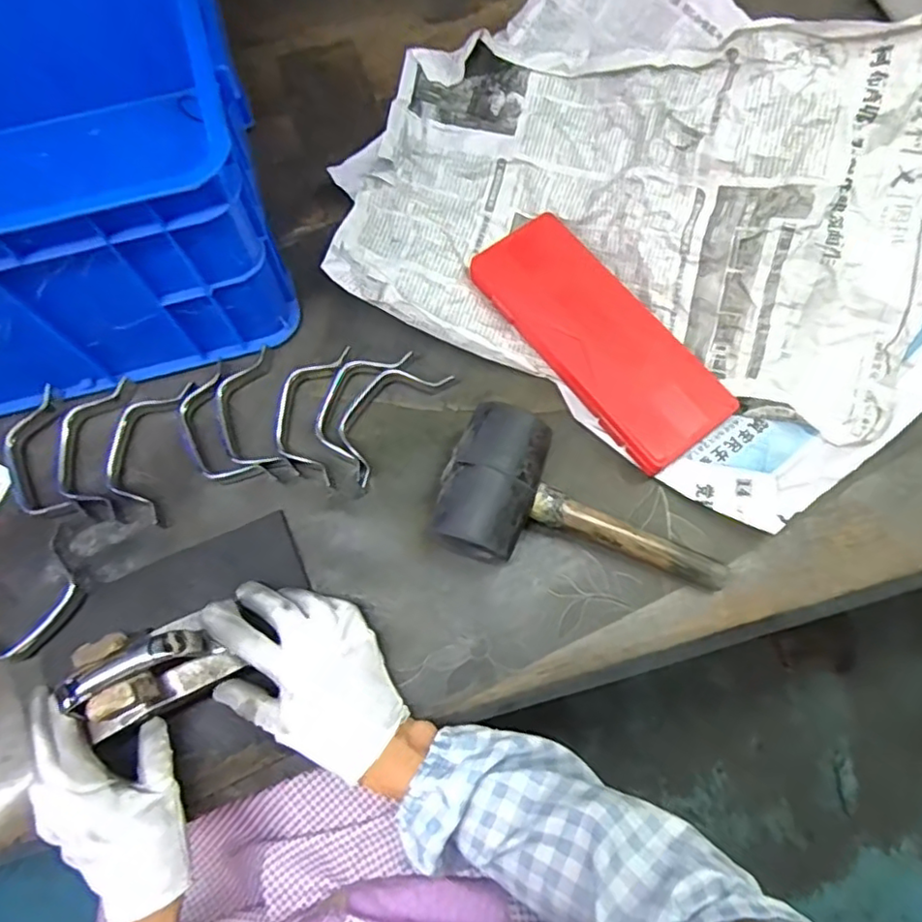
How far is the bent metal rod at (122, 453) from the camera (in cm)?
52.6
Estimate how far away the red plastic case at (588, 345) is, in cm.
55.5
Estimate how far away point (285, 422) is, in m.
0.528
